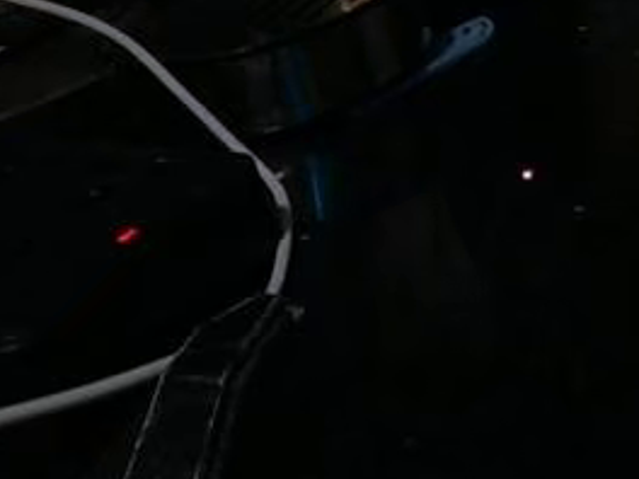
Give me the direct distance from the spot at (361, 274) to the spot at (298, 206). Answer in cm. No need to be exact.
5 cm
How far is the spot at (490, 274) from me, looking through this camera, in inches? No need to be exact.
I'd estimate 10 in.
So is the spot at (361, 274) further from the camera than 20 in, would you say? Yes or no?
No.
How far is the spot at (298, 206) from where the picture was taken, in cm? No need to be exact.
That's 31 cm.
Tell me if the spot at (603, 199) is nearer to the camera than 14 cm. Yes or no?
No.
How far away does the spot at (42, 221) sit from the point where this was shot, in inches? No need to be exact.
The camera is 11 in from the spot at (42, 221).
